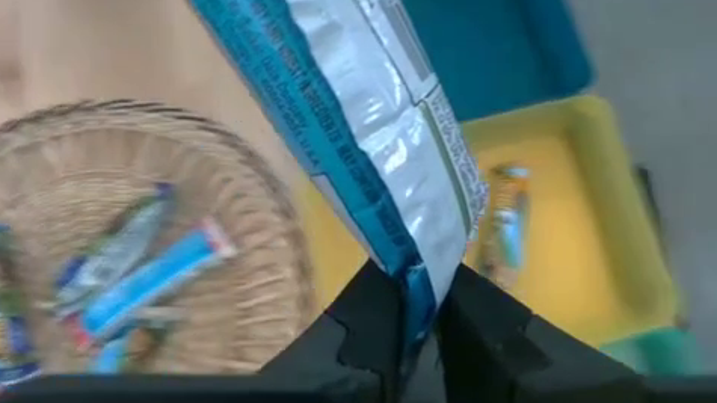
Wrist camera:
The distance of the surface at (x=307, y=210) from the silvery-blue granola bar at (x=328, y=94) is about 37.6cm.
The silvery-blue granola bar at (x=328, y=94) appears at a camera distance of 7.0cm.
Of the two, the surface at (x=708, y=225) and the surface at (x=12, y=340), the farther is the surface at (x=708, y=225).
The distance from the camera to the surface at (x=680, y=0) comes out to 146.7cm.
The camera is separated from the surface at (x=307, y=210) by 44.2cm.
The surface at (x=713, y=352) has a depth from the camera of 121.4cm.
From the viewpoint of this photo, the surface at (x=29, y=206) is 42.6cm away.
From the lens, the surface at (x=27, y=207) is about 42.6cm away.
